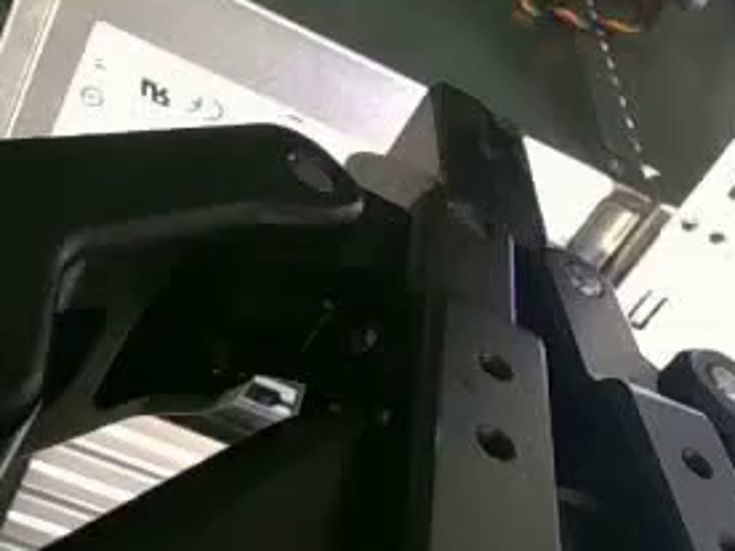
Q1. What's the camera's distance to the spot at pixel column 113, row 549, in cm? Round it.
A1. 7

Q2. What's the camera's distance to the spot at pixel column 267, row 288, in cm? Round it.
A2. 11

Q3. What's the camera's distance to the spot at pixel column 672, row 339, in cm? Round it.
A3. 23

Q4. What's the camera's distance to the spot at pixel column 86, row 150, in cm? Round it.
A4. 10

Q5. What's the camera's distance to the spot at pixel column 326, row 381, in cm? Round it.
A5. 11

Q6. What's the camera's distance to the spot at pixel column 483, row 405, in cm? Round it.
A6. 9

